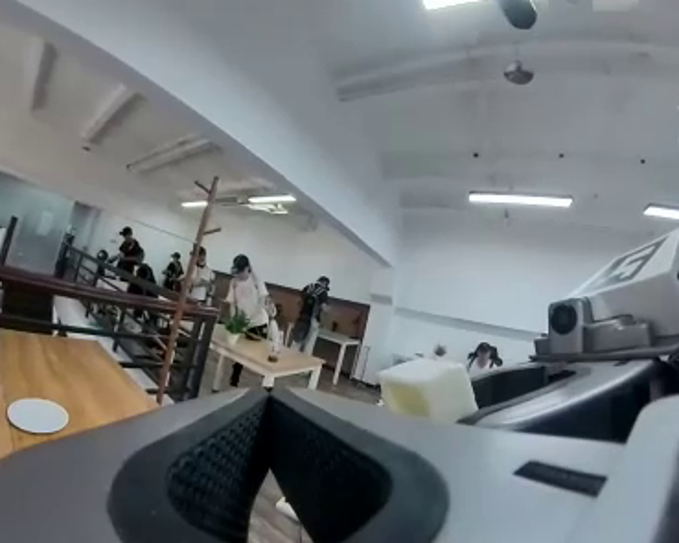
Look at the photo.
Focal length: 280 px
> So how far away from us is the table at pixel 284,365 in this picture? Use a full sentence.
The camera sees the table at pixel 284,365 at a depth of 1.74 m.
> The spot at 484,113 closer than 6 m to the lens? (Y/N)
Y
> Looking at this photo, would you say the spot at 168,43 is nearer to the camera than the spot at 291,124? (Y/N)
Y
> How far apart are the table at pixel 284,365 and the spot at 484,113 in real space, point to point? Use a full sentence.
The actual distance between the table at pixel 284,365 and the spot at 484,113 is close to 2.94 m.
> Pick the nearer of the spot at 19,159 and the spot at 37,59. Use a full sentence.
Of the spot at 19,159 and the spot at 37,59, the camera is closer to the spot at 37,59.
